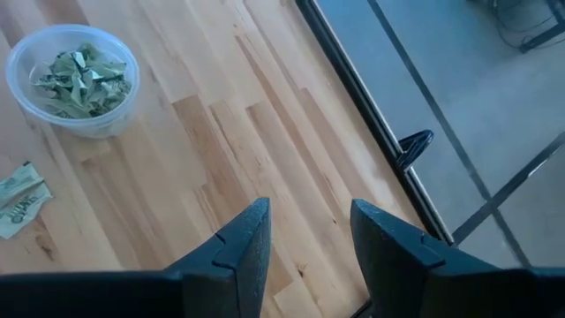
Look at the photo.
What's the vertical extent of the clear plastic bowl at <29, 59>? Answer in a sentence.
In this pose, the height of the clear plastic bowl at <29, 59> is 84 millimetres.
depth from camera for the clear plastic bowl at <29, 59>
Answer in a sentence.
In this image, the depth of the clear plastic bowl at <29, 59> is roughly 270 millimetres.
